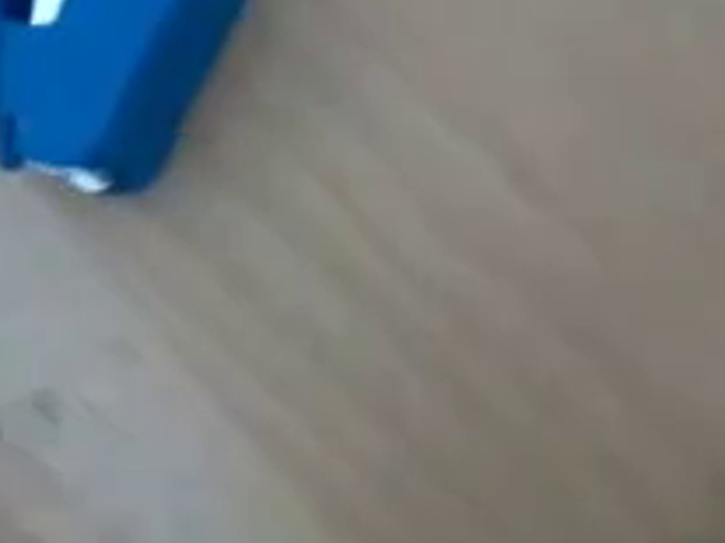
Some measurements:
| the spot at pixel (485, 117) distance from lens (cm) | 13.6 |
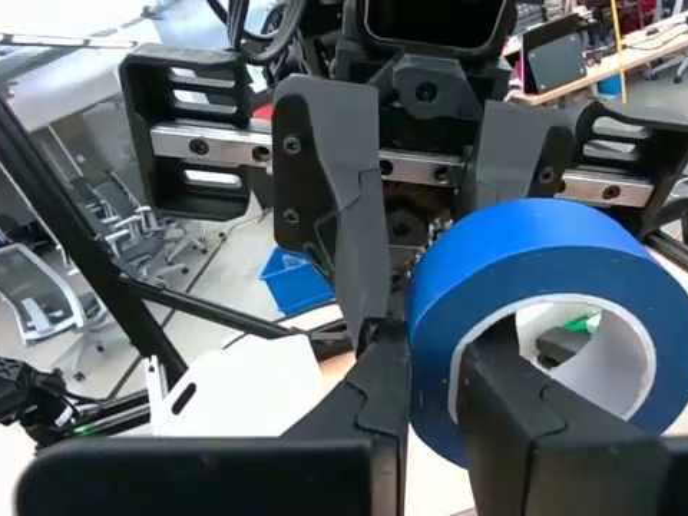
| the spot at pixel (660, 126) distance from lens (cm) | 15.0 |
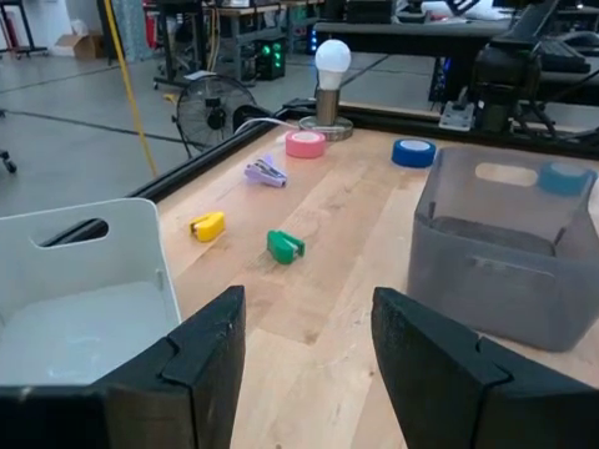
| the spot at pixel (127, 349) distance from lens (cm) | 28.4 |
